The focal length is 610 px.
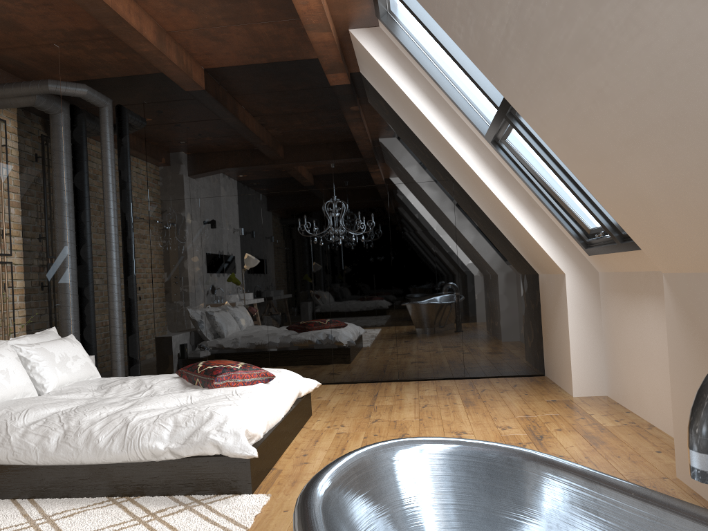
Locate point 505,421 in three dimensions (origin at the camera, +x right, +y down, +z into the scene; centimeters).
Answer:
(106, 109, 430)

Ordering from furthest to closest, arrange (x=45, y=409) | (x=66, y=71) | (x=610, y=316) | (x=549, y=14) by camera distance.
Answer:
1. (x=66, y=71)
2. (x=610, y=316)
3. (x=45, y=409)
4. (x=549, y=14)

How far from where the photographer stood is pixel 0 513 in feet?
9.79

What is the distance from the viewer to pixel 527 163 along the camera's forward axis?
15.5 ft

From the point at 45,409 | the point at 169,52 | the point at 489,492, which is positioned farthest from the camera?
the point at 169,52

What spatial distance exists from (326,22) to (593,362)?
3444 millimetres

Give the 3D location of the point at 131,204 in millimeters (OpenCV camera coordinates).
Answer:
(-2368, -652, 6531)

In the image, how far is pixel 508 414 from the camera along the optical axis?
4.50 meters

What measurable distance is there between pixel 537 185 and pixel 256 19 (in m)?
2.80

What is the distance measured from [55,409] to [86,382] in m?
0.88

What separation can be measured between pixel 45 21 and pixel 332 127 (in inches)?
107

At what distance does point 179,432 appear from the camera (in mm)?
3160

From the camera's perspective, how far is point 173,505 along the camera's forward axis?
2962mm

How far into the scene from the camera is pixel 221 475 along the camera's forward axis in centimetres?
310

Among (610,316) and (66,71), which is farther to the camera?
(66,71)

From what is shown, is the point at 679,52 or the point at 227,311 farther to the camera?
the point at 227,311

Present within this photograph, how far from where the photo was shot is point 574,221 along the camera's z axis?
15.5ft

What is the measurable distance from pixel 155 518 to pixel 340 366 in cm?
355

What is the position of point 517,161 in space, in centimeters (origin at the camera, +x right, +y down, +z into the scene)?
(127, -81, 475)

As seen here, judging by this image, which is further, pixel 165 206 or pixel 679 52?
pixel 165 206

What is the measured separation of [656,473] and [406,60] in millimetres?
3636

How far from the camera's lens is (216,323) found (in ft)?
21.0

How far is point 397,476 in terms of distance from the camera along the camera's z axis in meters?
1.64
